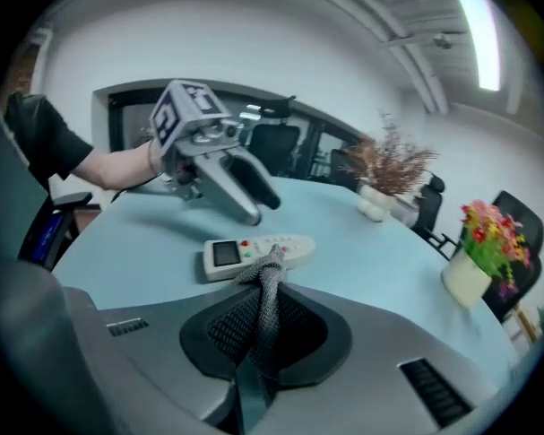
If I'm looking through this camera, how far away is pixel [204, 279]?
Answer: 13.1 cm
If I'm looking through this camera, how far away is pixel [328, 189]?
Answer: 55.0 cm
If I'm looking through this camera, how far away is pixel [392, 197]?
Answer: 30.9 cm
If I'm looking through this camera, how far away is pixel [287, 205]?
Answer: 32.9 cm
If I'm looking through this camera, how far away is pixel [371, 279]?
Answer: 16.5 cm
